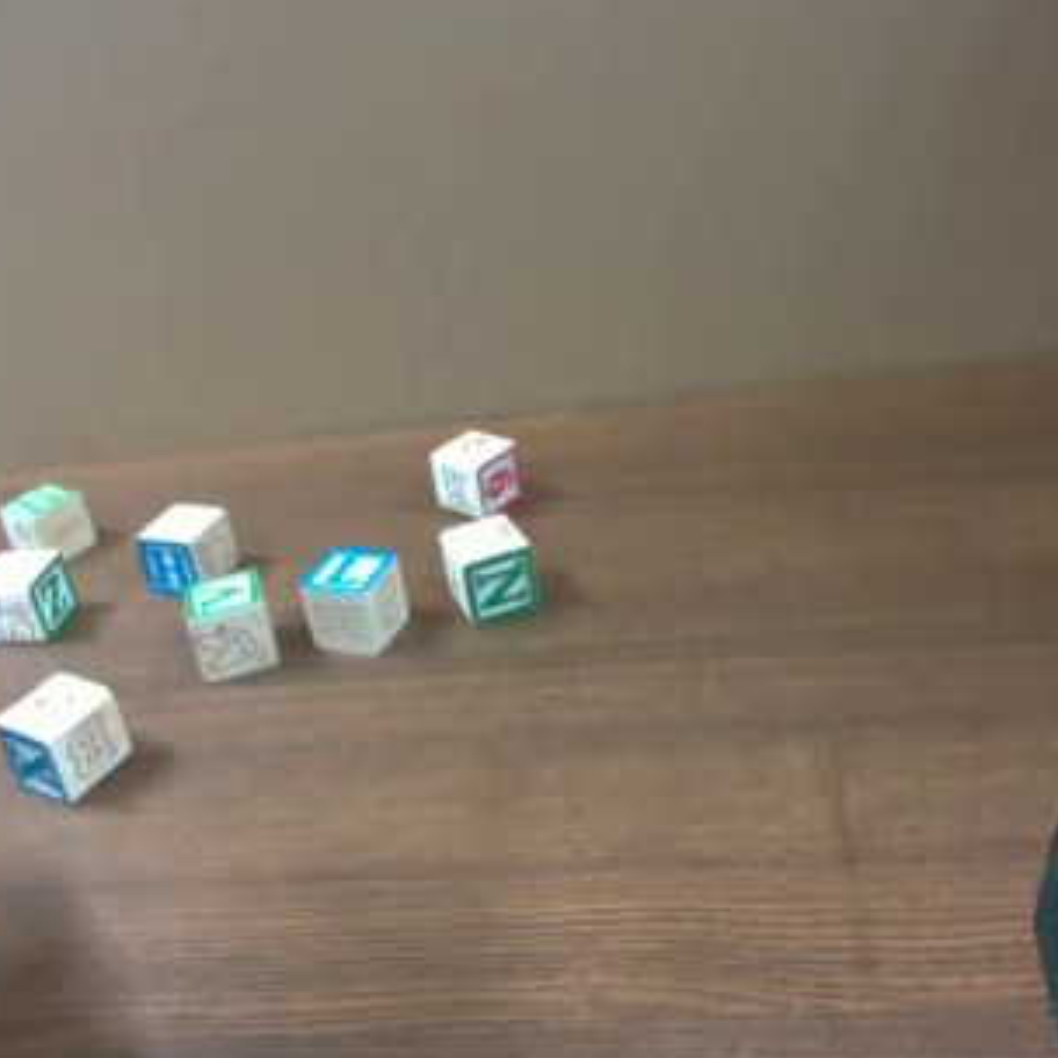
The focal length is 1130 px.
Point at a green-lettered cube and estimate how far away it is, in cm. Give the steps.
Position in the image: (488, 551)
Edges: (479, 524), (503, 619)
Size in the image = sqrt((503 - 479)^2 + (619 - 524)^2) = 98 px
True size ≈ 3.9 cm
Depth = focal length * true size / size in the image = 1130 * 3.9 / 98 = 45.0 cm
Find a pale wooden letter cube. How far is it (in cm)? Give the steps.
Position in the image: (224, 603)
Edges: (217, 579), (241, 674)
Size in the image = sqrt((241 - 217)^2 + (674 - 579)^2) = 98 px
True size ≈ 3.9 cm
Depth = focal length * true size / size in the image = 1130 * 3.9 / 98 = 45.0 cm
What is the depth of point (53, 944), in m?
0.34
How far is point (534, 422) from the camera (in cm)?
62.3
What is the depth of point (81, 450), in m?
0.67
